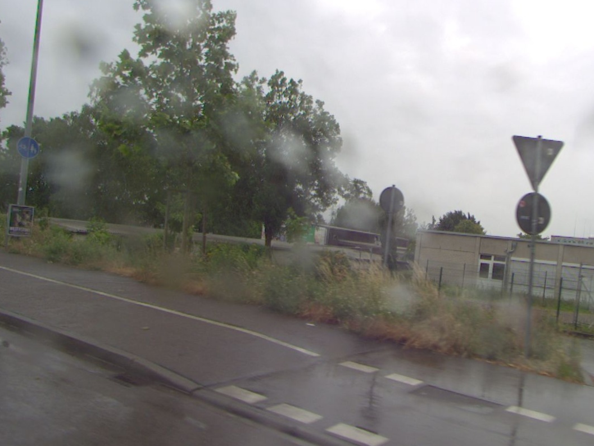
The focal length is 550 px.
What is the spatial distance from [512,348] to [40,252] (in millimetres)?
12128

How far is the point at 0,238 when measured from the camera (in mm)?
18090

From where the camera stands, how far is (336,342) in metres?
8.01

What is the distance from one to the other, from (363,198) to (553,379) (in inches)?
1518

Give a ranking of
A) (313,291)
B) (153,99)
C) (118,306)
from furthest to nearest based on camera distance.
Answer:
(153,99) > (313,291) > (118,306)

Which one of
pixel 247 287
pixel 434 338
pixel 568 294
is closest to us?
pixel 434 338

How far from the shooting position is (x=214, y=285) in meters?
10.9

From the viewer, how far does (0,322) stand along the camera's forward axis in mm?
7932

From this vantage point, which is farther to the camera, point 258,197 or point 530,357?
point 258,197

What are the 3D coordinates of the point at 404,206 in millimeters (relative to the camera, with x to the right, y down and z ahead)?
(2514, -378, 12717)

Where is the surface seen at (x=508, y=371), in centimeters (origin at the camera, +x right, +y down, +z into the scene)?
(294, 198, 731)

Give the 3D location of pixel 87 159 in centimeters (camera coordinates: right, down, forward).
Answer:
(-2034, -592, 5838)

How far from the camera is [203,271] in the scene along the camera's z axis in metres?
12.8

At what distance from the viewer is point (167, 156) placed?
13.9 metres

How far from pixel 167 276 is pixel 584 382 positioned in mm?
8506

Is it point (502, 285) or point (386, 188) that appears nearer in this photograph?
point (386, 188)

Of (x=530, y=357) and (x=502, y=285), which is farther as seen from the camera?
(x=502, y=285)

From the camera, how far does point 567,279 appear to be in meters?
36.1

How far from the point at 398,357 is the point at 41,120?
69511 millimetres

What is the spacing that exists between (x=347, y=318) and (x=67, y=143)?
54.7 m

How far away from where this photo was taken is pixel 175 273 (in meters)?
13.0

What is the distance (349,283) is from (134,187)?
52977 mm

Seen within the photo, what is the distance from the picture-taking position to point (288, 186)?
47.4 metres
